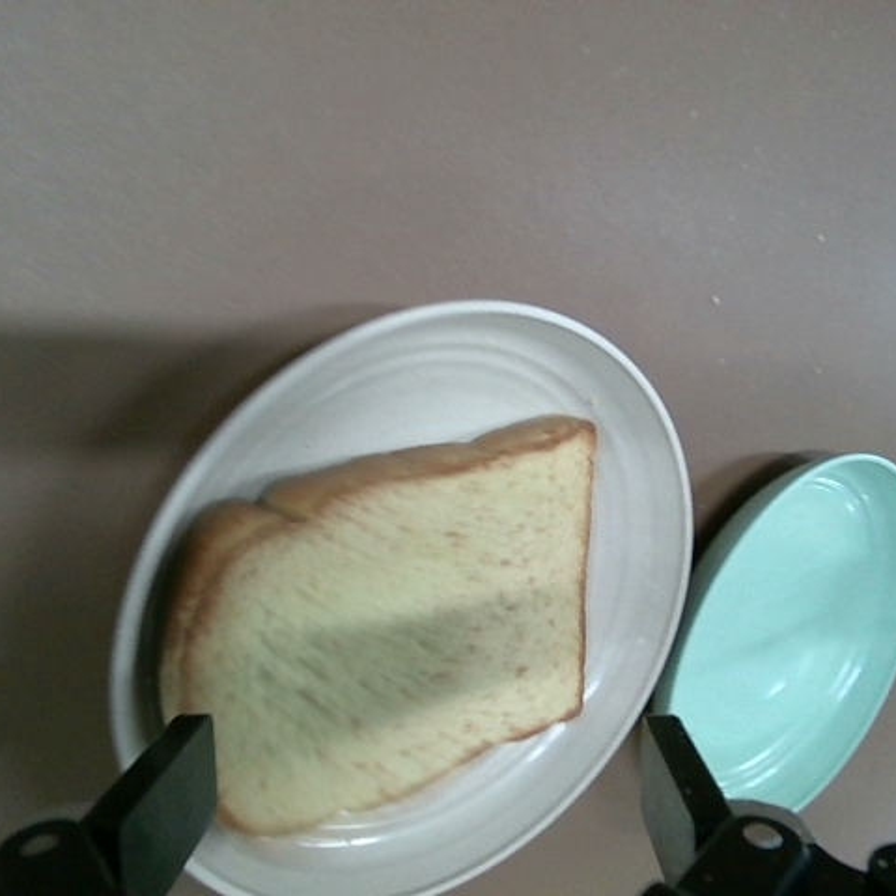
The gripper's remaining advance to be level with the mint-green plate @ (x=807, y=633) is 22.3 centimeters.
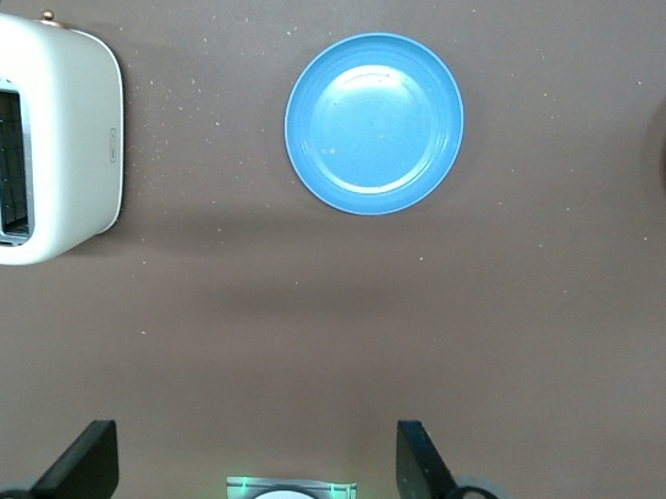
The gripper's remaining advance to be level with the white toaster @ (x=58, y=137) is 26.5 centimeters.
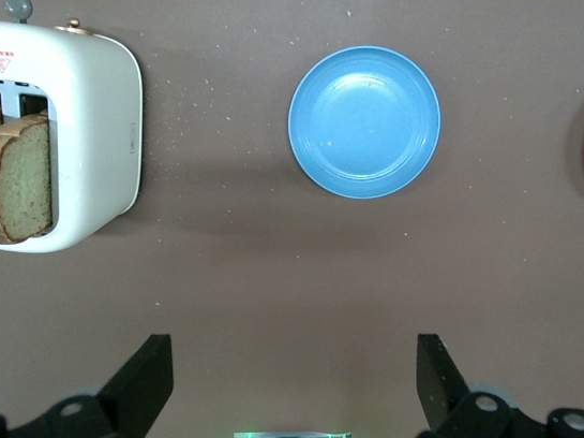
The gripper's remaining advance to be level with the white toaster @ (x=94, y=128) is 25.8 centimeters.
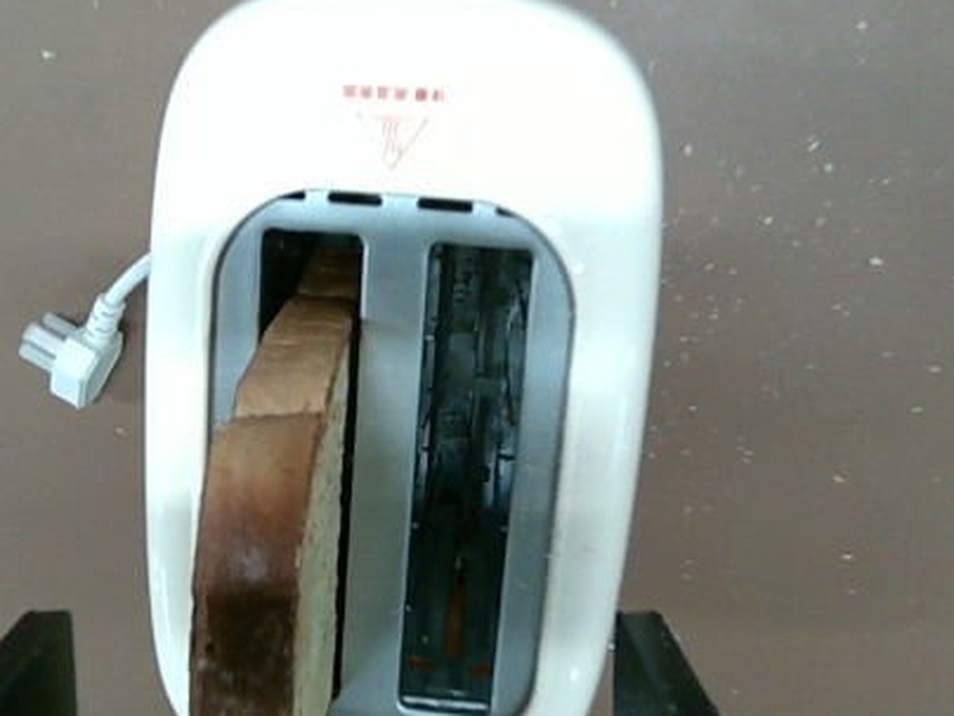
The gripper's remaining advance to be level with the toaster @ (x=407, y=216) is 6.4 centimeters.
